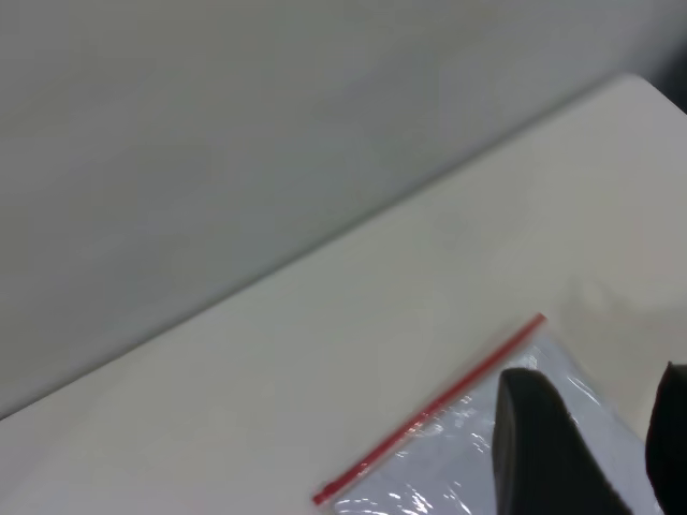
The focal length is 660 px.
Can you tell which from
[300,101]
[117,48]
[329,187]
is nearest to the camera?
[117,48]

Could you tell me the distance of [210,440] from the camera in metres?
0.653

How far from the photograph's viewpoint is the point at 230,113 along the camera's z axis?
48.8 cm

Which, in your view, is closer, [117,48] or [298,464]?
[117,48]

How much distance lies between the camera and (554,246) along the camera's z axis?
0.765m

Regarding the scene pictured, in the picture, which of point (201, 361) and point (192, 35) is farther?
point (201, 361)

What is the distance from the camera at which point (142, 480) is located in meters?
0.634

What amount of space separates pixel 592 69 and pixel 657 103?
0.489 ft

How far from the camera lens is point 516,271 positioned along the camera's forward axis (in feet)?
2.452

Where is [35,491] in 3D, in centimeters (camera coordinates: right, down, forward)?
(-29.7, 21.5, 62.7)

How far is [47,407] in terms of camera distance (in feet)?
2.181

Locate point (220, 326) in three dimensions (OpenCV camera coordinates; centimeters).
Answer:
(-14.1, 6.6, 71.1)

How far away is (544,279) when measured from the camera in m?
0.743

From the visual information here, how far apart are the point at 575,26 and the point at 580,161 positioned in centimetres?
19.4

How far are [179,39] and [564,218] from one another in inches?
20.74

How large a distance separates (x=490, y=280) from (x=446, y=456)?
8.13 inches

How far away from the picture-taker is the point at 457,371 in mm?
689

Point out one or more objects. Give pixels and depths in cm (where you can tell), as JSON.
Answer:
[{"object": "bag", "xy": [461, 471]}, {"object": "zipper", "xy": [429, 412], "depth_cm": 66.2}]
